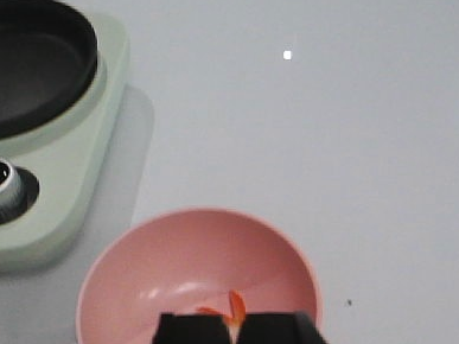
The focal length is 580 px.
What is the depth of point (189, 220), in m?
0.368
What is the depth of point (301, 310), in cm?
34.4
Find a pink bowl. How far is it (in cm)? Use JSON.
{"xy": [177, 263], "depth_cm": 38.0}
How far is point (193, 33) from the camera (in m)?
0.588
